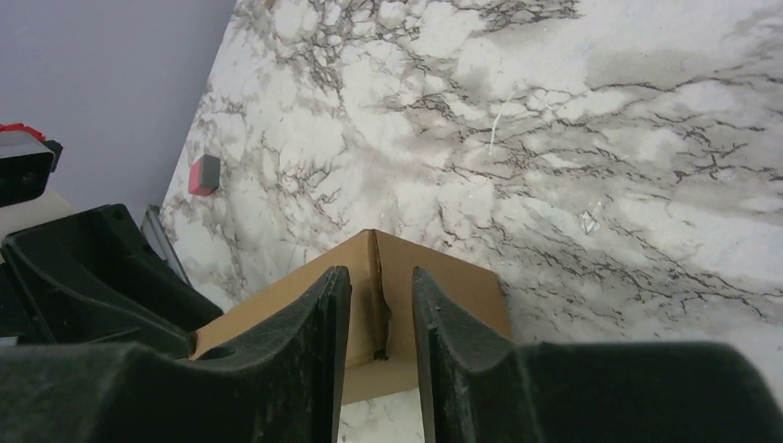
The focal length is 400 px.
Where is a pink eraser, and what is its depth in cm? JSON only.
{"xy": [205, 170], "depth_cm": 50.1}
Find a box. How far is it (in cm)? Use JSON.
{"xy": [381, 257], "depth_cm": 15.9}
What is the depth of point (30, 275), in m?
0.24
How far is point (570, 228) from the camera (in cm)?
20.1
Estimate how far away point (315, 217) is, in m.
0.35
